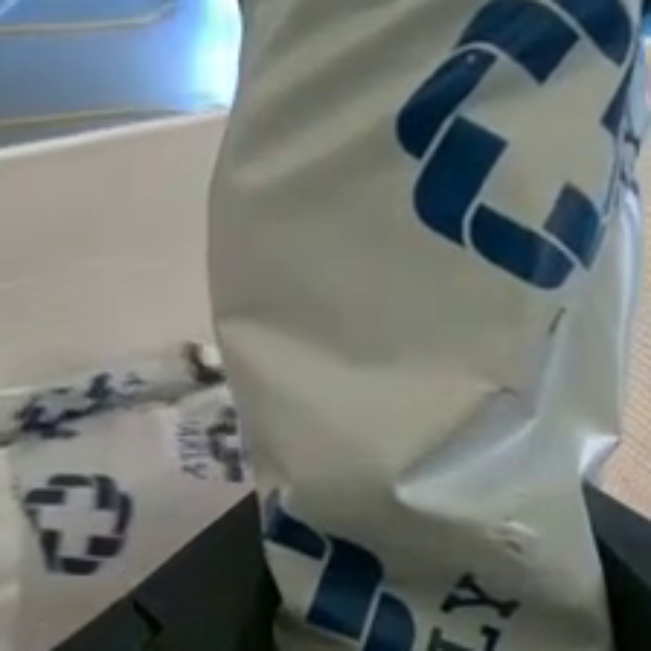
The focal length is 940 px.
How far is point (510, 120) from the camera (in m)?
0.080
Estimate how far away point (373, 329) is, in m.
0.083
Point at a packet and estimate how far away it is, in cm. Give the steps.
Pixel: (428, 268)
Endpoints: (220, 351), (624, 355)
Size in pixels = √((624 − 220)² + (355 − 351)²) = 404 px
Real size ≈ 3.7 cm
Distance from the camera = focal length × real size / size in pixels = 940 × 3.7 / 404 = 8.6 cm
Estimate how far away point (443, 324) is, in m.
0.081
